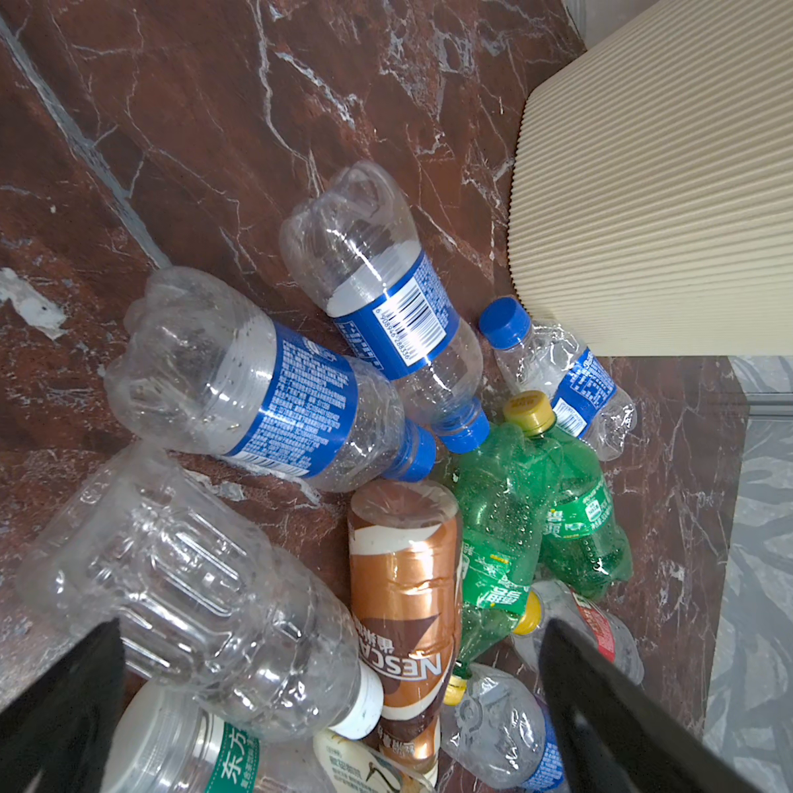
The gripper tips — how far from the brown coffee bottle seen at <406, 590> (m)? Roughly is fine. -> approx 0.13 meters
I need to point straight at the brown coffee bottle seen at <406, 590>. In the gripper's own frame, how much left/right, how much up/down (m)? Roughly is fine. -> right by 0.04 meters; down by 0.08 meters
